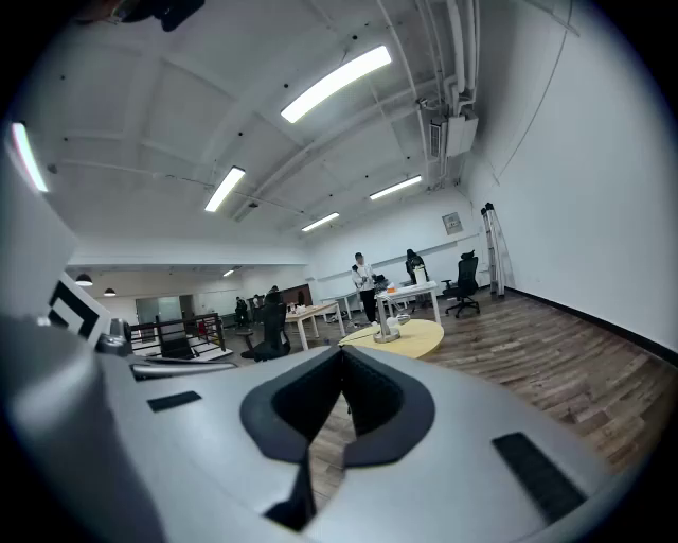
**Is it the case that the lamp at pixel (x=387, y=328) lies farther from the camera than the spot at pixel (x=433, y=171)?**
no

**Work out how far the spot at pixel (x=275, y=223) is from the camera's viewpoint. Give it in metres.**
4.950 m

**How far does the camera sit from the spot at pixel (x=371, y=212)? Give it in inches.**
198.9 in

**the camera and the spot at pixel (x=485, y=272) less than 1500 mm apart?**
no

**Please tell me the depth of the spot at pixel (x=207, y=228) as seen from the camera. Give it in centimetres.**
329.7 cm

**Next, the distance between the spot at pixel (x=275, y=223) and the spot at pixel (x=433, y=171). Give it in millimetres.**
4849 mm

